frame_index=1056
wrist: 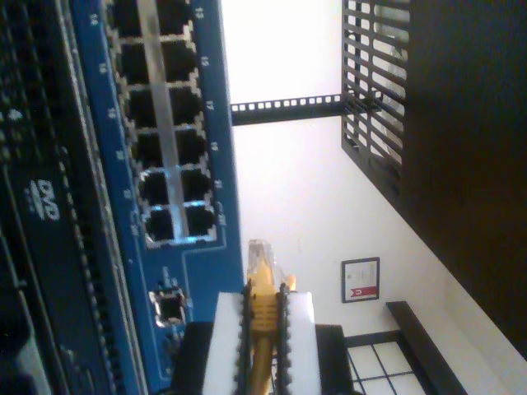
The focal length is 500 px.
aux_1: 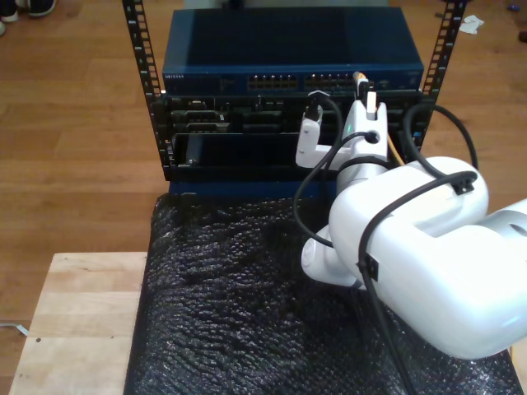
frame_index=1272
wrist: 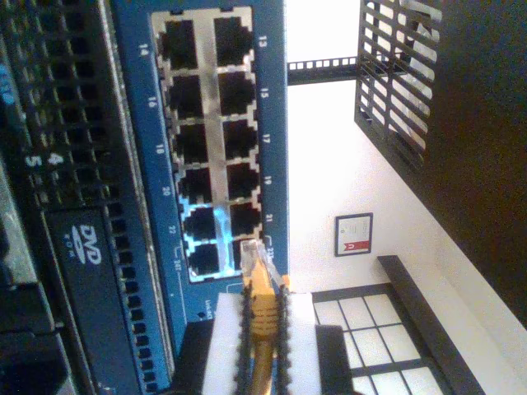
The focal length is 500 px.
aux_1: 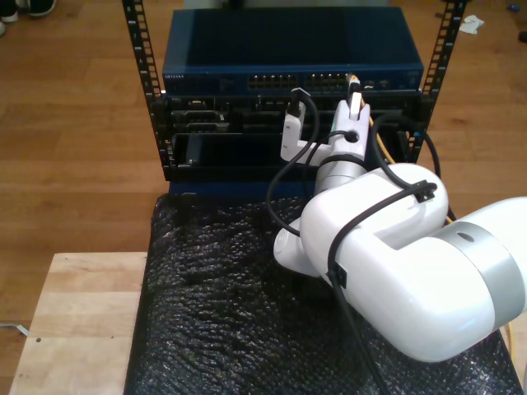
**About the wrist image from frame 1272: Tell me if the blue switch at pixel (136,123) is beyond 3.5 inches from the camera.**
Yes.

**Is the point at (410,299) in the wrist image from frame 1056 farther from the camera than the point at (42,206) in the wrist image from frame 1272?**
Yes.

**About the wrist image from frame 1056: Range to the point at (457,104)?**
12.5 inches.

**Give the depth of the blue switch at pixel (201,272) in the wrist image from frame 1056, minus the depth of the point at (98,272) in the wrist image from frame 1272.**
1.6 inches.

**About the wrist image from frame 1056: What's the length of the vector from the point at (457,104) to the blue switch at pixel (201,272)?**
8.4 inches.

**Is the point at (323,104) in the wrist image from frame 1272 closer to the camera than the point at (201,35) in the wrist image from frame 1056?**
No.

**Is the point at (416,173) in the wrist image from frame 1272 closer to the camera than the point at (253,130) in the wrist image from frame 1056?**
Yes.

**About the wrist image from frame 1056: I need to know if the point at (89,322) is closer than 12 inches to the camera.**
Yes.

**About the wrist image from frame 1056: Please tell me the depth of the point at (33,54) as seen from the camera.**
5.4 inches.

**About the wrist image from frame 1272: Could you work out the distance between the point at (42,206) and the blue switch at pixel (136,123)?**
1.3 inches.

